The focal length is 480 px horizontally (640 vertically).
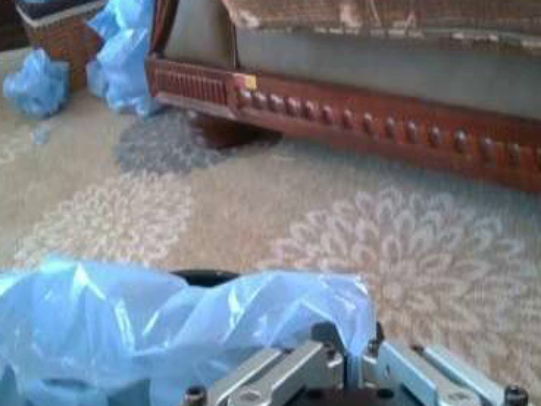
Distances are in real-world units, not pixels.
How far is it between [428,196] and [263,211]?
0.998ft

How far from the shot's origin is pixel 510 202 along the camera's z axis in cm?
79.3

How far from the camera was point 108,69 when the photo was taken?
124.4 cm

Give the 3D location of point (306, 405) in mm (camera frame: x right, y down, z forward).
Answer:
(11, 45, 143)

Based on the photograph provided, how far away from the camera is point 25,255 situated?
2.942 ft

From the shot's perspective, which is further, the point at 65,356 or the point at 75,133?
the point at 75,133

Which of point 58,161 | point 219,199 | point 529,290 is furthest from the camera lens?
point 58,161

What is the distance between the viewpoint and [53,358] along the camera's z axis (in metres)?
0.271

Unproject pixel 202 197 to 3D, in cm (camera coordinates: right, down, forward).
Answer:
(-13.3, -0.9, 96.1)

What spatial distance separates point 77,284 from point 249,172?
0.726 metres

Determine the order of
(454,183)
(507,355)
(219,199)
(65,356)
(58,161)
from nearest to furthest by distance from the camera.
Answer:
(65,356)
(507,355)
(454,183)
(219,199)
(58,161)

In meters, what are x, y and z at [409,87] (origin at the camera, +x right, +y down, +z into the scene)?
(0.224, -0.139, 0.749)

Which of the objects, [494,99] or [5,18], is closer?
[494,99]

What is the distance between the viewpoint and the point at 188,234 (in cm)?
88.1

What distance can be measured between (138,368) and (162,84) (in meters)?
0.870

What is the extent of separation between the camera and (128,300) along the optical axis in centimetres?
26.7

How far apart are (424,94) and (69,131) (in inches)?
36.36

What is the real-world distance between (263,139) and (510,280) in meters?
0.591

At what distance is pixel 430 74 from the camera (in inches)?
28.21

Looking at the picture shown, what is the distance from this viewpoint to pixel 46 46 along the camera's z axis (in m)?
1.417

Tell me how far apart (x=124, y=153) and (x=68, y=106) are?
1.171 feet

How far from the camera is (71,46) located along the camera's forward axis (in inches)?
56.36

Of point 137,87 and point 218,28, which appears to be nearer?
point 218,28
